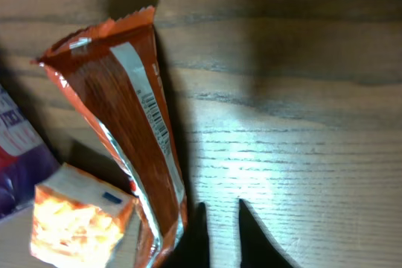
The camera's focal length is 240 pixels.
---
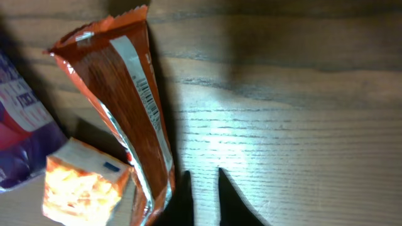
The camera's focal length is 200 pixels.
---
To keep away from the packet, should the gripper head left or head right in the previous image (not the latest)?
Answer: right
